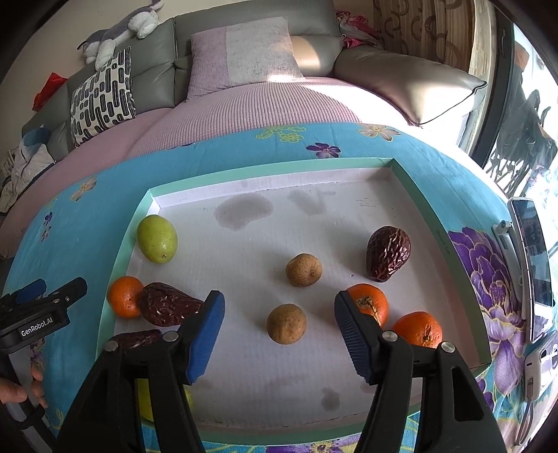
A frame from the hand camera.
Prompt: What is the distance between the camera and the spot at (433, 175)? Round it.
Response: Around 23 cm

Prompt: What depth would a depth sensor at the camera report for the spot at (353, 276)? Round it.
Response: Around 16 cm

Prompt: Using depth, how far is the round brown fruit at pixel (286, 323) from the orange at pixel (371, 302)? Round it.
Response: Around 5 cm

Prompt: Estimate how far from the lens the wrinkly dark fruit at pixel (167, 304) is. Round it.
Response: Around 13 cm

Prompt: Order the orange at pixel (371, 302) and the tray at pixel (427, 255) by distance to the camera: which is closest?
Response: The orange

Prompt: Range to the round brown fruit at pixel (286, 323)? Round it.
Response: Around 12 cm

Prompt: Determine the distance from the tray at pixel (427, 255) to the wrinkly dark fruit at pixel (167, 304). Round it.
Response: Around 22 cm

